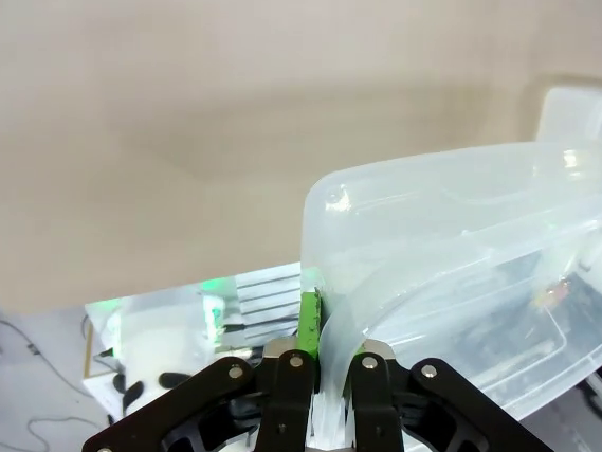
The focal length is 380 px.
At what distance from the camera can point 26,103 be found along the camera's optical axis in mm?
249

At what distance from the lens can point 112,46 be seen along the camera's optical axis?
0.829ft

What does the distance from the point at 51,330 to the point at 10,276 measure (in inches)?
52.63

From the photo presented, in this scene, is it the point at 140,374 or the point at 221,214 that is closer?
the point at 221,214

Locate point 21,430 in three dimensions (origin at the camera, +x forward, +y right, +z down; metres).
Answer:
(1.600, -1.662, 1.209)

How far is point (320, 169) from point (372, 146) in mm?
58

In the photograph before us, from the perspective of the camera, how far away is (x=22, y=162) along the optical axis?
27.2cm

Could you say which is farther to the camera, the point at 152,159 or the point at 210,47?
the point at 152,159

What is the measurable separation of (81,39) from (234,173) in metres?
0.179

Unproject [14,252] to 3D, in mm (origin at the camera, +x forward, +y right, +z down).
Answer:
(309, -288, 27)

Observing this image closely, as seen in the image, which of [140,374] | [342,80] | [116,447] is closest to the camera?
[116,447]

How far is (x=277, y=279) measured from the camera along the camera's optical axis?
24.03 inches

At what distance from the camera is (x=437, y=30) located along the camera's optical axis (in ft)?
1.051

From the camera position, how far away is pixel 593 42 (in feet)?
1.225

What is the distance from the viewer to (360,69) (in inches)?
12.72

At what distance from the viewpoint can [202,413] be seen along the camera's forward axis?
0.090 m

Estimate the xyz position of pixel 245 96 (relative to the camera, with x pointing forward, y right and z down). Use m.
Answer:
(0.309, -0.046, -0.109)

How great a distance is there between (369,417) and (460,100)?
36.9 centimetres

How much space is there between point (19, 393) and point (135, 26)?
2.066 meters

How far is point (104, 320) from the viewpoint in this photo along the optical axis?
0.523 meters

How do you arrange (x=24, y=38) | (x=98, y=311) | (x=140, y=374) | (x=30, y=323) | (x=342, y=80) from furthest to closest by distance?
1. (x=30, y=323)
2. (x=98, y=311)
3. (x=140, y=374)
4. (x=342, y=80)
5. (x=24, y=38)

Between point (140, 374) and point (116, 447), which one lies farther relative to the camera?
point (140, 374)
